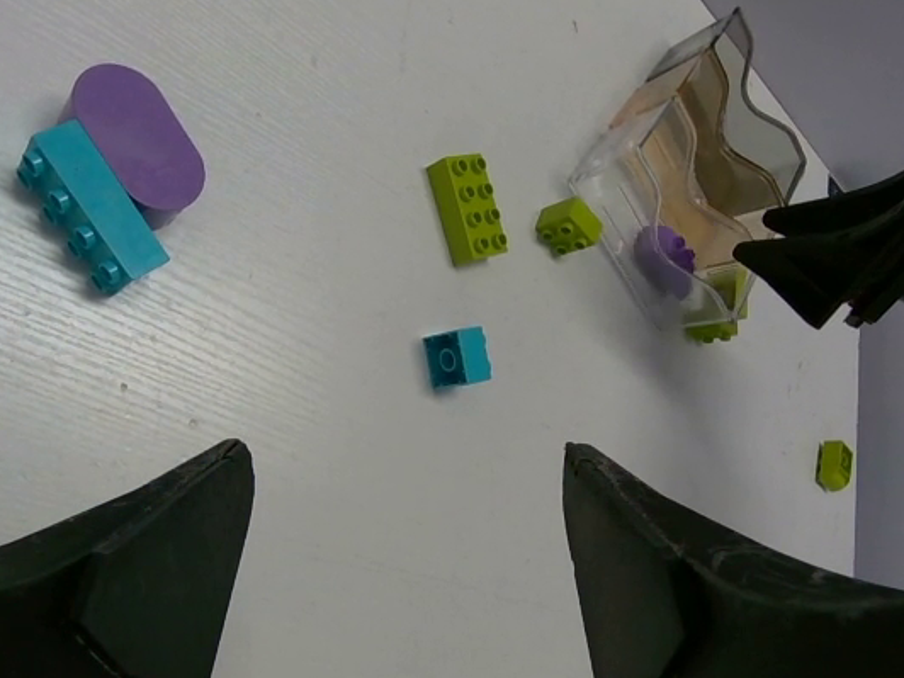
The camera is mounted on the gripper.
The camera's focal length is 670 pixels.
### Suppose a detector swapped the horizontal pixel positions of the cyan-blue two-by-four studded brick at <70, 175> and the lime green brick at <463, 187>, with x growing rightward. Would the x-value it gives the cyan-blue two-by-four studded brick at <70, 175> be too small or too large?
too large

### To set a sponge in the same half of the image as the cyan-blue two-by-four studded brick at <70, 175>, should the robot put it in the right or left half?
left

